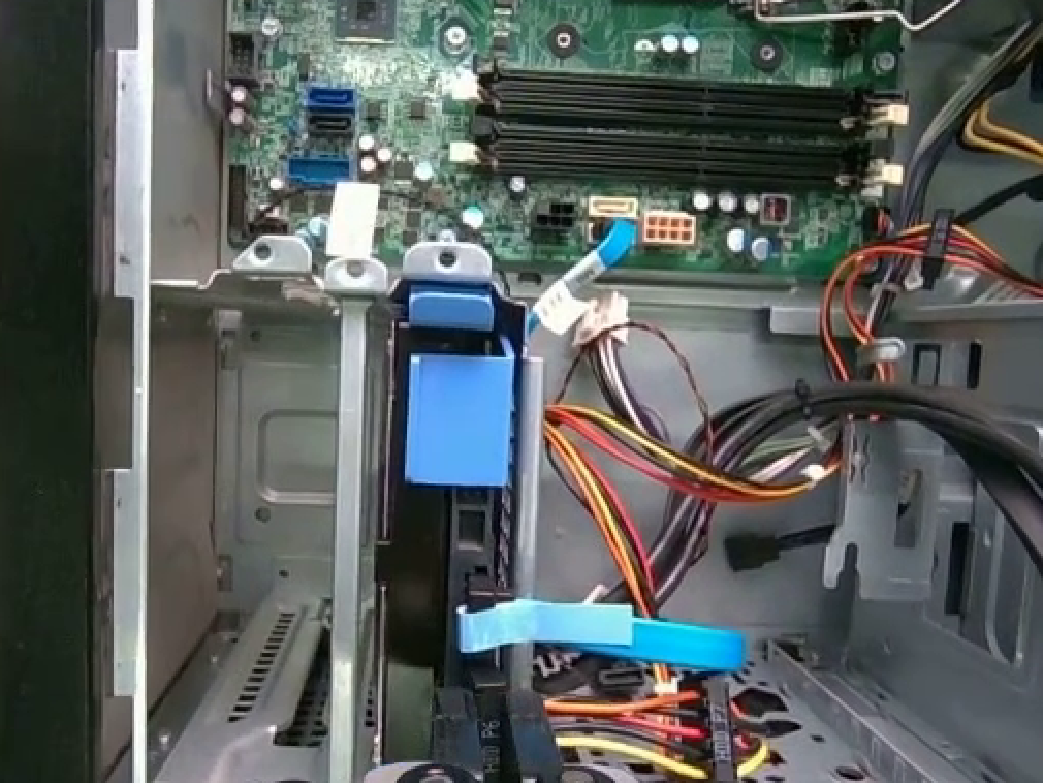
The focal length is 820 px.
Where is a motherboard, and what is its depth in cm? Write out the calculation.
Location: (538, 69)
Edge pixels: (228, 90), (895, 90)
Size in the image = 895 − 228 = 667 px
Actual size ≈ 24.3 cm
Distance = focal length × actual size ÷ size in the image = 820 × 24.3 ÷ 667 = 29.9 cm
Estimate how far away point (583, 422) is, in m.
0.263
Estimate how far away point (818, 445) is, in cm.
28.8
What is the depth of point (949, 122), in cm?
29.0
